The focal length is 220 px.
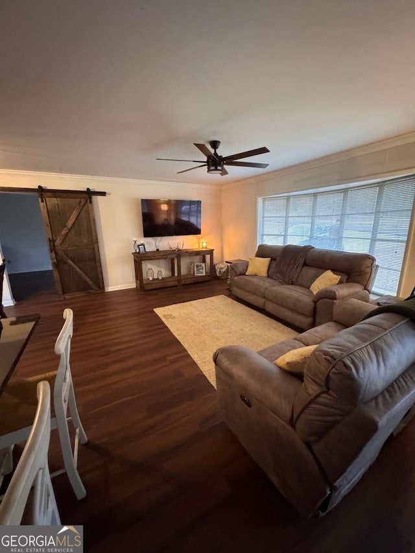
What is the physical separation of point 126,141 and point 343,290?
3169 mm

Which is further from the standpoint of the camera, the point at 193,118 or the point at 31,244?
the point at 31,244

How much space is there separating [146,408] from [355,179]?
3873 millimetres

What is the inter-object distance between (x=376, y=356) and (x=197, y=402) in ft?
4.79

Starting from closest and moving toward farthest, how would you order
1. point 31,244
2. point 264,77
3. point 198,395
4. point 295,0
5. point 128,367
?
1. point 295,0
2. point 264,77
3. point 198,395
4. point 128,367
5. point 31,244

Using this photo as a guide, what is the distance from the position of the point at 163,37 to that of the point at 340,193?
3.57 m

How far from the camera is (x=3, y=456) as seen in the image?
53.3 inches

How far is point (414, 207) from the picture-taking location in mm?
2764

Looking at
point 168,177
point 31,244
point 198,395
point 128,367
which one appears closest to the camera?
point 198,395

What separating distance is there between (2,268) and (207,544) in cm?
376

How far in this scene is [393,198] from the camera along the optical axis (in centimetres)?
310

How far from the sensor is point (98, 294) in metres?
4.81

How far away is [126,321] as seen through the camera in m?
3.47

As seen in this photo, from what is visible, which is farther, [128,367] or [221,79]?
[128,367]

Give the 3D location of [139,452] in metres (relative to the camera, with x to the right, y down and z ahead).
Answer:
(-0.46, 1.19, 1.52)

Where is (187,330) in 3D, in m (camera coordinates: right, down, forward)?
(-0.28, 0.76, 3.12)

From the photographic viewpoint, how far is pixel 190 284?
5.44 meters

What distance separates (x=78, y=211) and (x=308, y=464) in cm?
506

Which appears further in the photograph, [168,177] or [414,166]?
[168,177]

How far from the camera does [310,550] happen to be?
106 centimetres

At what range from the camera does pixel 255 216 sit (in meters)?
5.12

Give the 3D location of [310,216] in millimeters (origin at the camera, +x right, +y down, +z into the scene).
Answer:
(1965, -1153, 4281)

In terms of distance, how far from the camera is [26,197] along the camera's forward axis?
263 inches
